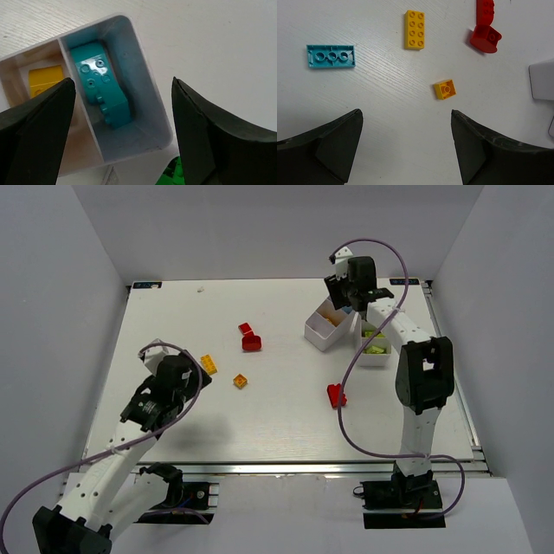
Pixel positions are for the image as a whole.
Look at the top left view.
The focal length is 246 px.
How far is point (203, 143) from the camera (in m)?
0.09
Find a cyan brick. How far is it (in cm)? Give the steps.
Position in the image: (101, 85)
Edges: (83, 45), (119, 127)
Size in the image = sqrt((119 - 83)**2 + (127 - 45)**2) = 90 px
True size ~ 7.3 cm
Distance = focal length * true size / size in the image = 246 * 7.3 / 90 = 20.0 cm
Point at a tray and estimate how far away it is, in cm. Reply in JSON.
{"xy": [149, 91], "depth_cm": 17.2}
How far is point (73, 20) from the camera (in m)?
0.28
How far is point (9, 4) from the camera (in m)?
0.27
